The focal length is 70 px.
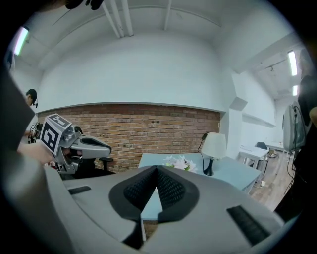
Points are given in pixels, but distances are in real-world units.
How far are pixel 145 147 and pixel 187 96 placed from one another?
86.2cm

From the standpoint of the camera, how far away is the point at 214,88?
874 millimetres

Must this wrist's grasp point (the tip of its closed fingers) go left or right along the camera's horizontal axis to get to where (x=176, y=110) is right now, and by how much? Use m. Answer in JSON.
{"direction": "right", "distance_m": 0.260}

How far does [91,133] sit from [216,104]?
75.54 inches

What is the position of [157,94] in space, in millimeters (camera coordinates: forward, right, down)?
(834, -9, -371)

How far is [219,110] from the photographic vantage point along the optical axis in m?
0.896

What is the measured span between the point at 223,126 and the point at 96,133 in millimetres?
1974

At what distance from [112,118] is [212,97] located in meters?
1.430

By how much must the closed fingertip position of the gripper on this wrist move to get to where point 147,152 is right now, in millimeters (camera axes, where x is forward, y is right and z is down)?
(871, -144, 304)

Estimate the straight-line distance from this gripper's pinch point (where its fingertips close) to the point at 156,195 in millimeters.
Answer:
409

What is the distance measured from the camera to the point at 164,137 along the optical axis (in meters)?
0.992

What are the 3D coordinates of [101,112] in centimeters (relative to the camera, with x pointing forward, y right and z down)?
(92.4, -82.3, -20.2)

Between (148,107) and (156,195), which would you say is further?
(148,107)

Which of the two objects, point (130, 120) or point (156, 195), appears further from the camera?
point (130, 120)

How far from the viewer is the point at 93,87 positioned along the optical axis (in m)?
0.776

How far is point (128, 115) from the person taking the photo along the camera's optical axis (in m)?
0.948

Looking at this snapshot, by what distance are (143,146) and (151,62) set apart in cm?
113.3

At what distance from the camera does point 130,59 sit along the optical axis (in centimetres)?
78.5

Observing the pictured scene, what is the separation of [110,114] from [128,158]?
26.53 inches

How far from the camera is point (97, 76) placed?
770mm

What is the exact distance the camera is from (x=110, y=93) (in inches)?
31.48

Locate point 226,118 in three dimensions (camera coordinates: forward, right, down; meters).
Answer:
(0.907, 1.042, -0.121)

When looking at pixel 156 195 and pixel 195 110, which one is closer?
pixel 156 195

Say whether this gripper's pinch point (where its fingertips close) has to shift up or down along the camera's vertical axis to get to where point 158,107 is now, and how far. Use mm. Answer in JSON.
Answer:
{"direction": "up", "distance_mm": 296}

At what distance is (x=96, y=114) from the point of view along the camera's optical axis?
0.921 metres
